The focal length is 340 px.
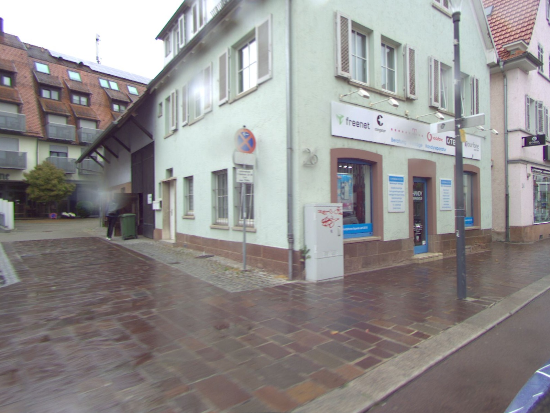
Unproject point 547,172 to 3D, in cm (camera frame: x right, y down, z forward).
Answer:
(1282, -155, 1610)

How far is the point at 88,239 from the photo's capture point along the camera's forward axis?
48.5 feet

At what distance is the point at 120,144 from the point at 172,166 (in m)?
8.32

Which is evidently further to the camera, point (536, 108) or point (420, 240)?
point (536, 108)

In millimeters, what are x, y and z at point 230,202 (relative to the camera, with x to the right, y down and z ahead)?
(-1174, -89, 8914)

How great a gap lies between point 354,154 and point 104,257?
750cm

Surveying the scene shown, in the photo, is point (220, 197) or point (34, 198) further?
point (34, 198)

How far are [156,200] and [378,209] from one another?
364 inches

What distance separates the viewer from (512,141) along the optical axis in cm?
1434

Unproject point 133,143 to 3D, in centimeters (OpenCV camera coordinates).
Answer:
(-696, -300, 1672)

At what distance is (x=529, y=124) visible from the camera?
14.6m

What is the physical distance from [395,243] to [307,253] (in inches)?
118

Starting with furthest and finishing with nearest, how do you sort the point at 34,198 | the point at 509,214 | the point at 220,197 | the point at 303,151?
the point at 34,198
the point at 509,214
the point at 220,197
the point at 303,151

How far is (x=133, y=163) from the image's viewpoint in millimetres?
16885

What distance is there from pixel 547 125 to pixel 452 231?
10944mm

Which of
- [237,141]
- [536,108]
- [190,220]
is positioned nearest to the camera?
[237,141]

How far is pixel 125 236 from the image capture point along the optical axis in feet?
47.7

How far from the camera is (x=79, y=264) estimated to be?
873 centimetres

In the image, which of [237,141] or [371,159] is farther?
[371,159]

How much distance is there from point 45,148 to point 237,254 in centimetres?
2907

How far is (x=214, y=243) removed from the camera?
9673 mm

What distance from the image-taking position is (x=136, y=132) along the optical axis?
16235mm

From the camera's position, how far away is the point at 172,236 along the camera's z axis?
1306 centimetres
